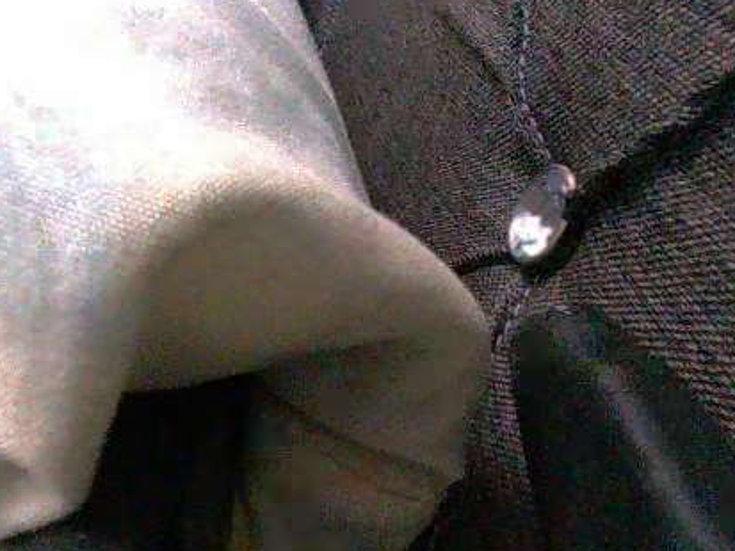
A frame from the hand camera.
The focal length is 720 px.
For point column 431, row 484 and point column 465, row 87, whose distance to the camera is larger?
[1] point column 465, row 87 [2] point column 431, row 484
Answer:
1
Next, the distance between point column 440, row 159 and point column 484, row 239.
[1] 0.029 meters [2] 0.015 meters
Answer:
1
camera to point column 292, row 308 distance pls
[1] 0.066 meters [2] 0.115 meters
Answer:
1
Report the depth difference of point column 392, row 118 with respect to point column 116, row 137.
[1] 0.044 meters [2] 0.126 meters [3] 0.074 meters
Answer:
2
